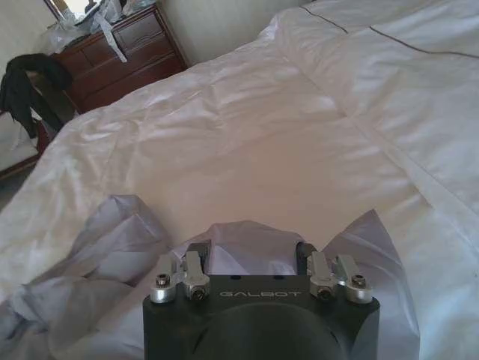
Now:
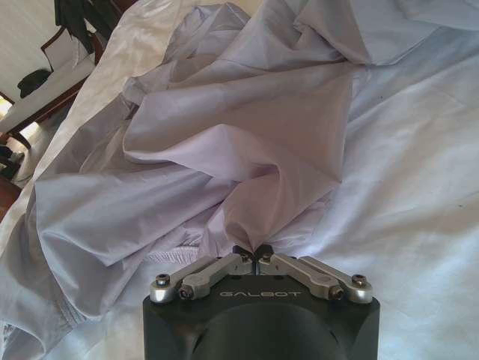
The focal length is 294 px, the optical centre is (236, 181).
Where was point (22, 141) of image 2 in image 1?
out of view
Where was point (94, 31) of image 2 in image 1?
[40, 119]
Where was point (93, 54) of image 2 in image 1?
[35, 139]
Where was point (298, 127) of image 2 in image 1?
out of view
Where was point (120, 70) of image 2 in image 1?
[36, 220]
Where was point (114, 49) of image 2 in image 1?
[43, 174]
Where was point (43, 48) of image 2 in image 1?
out of view
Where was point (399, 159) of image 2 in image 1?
out of view
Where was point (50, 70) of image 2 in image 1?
out of view
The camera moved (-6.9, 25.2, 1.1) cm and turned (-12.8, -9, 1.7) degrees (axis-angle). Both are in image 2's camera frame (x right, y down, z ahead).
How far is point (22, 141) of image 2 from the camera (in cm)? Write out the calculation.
In image 1: out of view, so can't triangulate
Depth ≈ 348.3 cm
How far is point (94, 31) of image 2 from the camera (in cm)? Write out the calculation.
In image 1: (40, 119)
Lens distortion: small
With the camera's turn undone = (40, 119) rotated by (12.8, 9, -1.7) degrees = (88, 60)
Parallax in y = 60 − 31 = 29 px
Pixels from centre = 60 − 181 = -121 px
Depth = (focal length × move down − pixels from centre × move ahead) ÷ parallax = (294 × 25.2 − (-121) × 1.1) ÷ 29 = (7408.8 − (-133.1)) ÷ 29 = 7541.9 ÷ 29 = 260.1 cm
